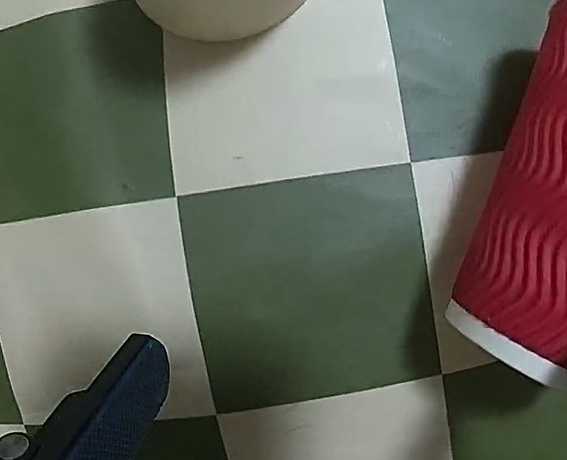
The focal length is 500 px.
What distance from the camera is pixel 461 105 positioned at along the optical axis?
0.161m

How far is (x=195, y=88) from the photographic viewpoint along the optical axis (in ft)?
0.530

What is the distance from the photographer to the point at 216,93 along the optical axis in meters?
0.162

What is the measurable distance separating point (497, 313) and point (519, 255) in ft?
0.051

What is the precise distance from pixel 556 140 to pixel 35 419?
0.644ft

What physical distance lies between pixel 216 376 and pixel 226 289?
0.030 meters

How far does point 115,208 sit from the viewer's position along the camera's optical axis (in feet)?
0.532

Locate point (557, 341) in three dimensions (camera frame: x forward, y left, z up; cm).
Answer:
(10.4, -6.4, -2.8)

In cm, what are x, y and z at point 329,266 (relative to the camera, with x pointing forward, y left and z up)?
(16.2, -1.5, -1.2)

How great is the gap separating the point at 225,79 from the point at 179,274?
0.066 m

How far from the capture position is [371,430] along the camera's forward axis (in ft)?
0.533

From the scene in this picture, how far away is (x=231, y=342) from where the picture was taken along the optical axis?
16.2 centimetres

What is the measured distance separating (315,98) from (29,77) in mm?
107

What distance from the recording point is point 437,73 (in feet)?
0.529

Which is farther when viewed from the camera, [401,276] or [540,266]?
[401,276]

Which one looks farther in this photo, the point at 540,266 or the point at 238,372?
the point at 238,372

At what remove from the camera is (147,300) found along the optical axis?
0.532 ft

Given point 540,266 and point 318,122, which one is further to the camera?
point 318,122

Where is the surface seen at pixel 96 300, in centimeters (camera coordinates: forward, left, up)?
(16.2, 6.5, -2.4)

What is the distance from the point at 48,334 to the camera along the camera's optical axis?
16.3 cm

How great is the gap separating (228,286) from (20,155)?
0.293ft
